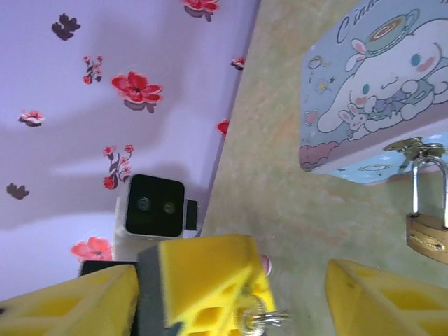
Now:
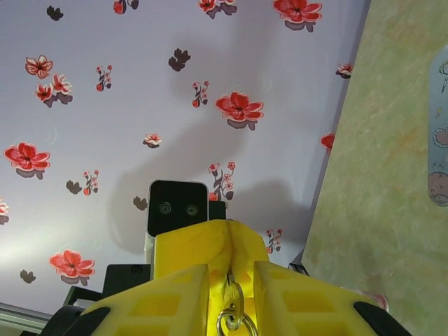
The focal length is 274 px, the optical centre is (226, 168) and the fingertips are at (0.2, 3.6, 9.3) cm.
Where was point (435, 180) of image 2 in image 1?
[303, 152]
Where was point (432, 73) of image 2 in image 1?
[303, 67]
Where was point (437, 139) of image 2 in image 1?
[305, 120]
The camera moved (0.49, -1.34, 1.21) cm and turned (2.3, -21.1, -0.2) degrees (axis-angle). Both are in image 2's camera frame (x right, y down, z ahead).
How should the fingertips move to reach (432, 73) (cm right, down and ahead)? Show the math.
Same point in image 1: (303, 67)
Lens distortion: small, but there's too little parallax to triangulate reliably
Depth by eye ~ 21.8 cm
Right of the camera ~ 16.7 cm
Down from the camera ~ -7.7 cm
Offset = (right, down, depth) - fingertips = (16.7, -7.7, 21.8) - (0.2, 3.6, 9.3) = (16.5, -11.3, 12.5) cm
Between the fingers? no
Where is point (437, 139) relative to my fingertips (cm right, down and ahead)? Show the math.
Same point in image 1: (305, 120)
Lens distortion: small
With the camera's turn undone = (305, 120) rotated by (-2.3, 21.1, 0.2) degrees = (433, 123)
Shift in y = 123 - 139 = -16 px
Pixels from centre = 123 - 168 = -45 px
Depth = (focal length * move down - pixels from centre * move ahead) / shift = (274 * (-1.34) - (-45) * 1.21) / (-16) = (-367.16 - (-54.45)) / (-16) = -312.71 / (-16) = 19.5 cm
Right of the camera ~ 15.3 cm
Down from the camera ~ -2.1 cm
Offset = (right, down, depth) - fingertips = (15.3, -2.1, 19.5) - (0.2, 3.6, 9.3) = (15.1, -5.7, 10.2) cm
Between the fingers? no
